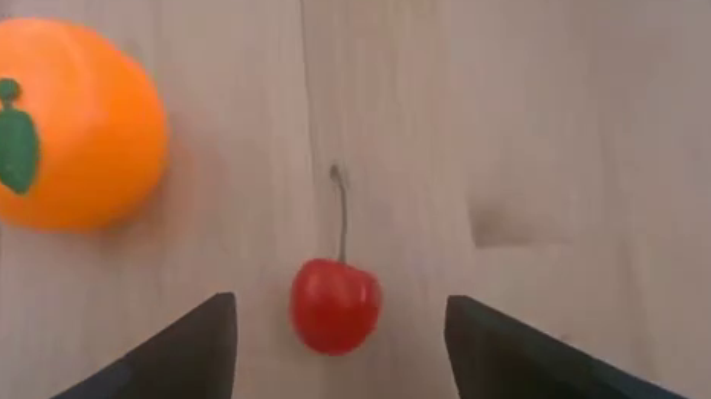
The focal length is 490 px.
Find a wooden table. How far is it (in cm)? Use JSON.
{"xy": [580, 118], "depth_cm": 15.6}
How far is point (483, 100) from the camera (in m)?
0.157
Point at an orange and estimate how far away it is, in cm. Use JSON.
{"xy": [48, 124], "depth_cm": 10.7}
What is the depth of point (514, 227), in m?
0.148
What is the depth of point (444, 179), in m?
0.151
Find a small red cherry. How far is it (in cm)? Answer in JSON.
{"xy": [335, 304], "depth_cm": 12.6}
